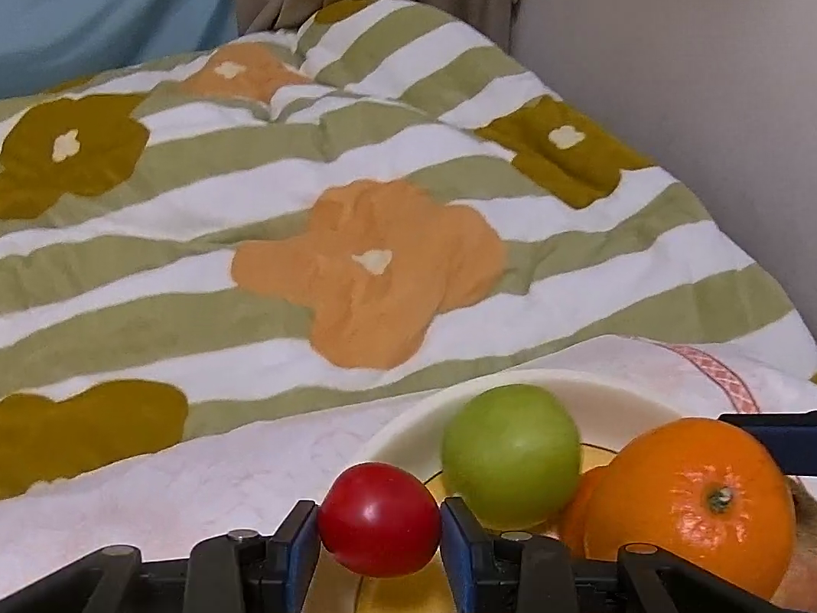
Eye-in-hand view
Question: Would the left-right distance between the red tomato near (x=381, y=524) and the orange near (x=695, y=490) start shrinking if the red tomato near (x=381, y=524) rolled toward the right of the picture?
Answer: yes

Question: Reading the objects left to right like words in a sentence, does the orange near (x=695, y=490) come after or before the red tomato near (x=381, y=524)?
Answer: after

